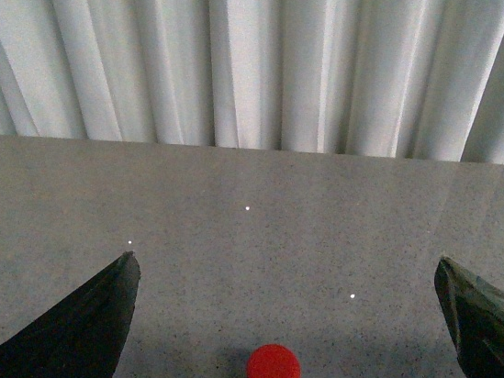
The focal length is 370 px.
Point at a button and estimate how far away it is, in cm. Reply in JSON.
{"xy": [274, 371], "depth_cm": 25.1}
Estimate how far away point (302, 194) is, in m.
0.58
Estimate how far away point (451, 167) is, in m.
0.64
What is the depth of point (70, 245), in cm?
47.8
